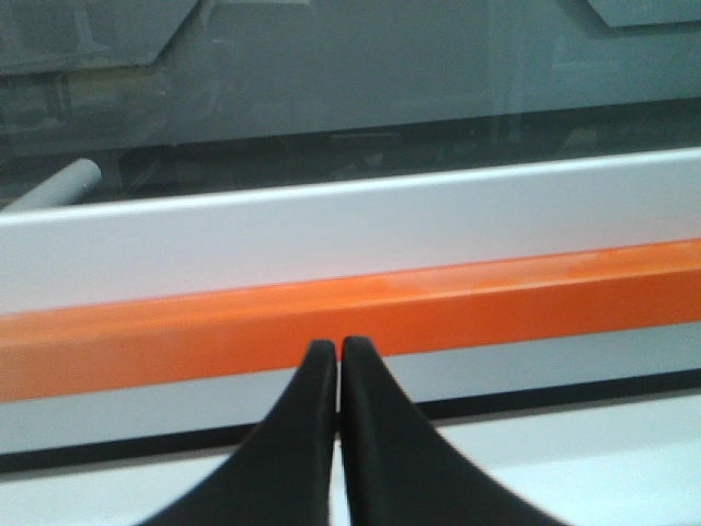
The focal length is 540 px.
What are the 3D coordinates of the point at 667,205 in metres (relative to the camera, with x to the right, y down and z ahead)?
(0.125, -0.014, 0.203)

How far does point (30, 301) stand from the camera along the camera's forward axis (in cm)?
19.2

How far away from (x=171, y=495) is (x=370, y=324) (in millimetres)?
102

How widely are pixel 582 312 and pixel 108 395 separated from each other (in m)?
0.176

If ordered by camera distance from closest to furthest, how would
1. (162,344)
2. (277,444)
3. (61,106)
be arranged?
(277,444) < (162,344) < (61,106)

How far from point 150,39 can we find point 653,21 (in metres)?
0.782

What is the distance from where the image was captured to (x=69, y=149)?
2.808 feet

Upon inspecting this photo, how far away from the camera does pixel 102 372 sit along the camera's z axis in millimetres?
181

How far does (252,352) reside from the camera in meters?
0.183

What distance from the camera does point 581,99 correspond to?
0.898 meters

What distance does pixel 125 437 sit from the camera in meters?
0.212

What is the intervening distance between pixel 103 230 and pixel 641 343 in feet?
0.693

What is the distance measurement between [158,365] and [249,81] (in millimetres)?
729

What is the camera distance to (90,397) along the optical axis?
0.661 feet

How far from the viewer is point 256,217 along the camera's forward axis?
0.188 meters

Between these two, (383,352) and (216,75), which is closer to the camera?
(383,352)

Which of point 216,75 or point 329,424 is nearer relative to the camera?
point 329,424

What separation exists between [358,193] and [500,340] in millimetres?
73

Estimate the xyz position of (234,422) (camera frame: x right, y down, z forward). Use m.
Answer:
(-0.040, 0.071, 0.213)

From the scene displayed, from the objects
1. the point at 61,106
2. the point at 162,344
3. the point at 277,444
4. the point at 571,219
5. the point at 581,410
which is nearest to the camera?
the point at 277,444

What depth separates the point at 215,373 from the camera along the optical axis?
0.604 feet

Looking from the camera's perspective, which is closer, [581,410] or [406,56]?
[581,410]

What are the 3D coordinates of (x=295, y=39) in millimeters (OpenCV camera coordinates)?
(-64, -313, 825)
